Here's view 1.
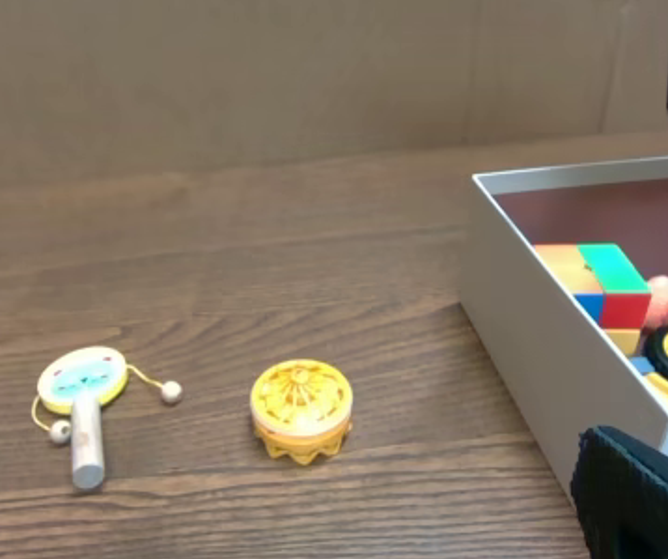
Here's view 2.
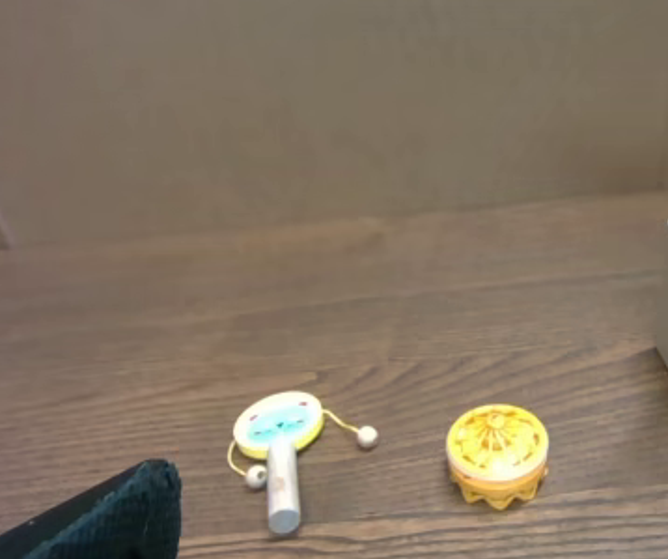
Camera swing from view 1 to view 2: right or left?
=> left
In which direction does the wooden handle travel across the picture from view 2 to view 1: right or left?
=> left
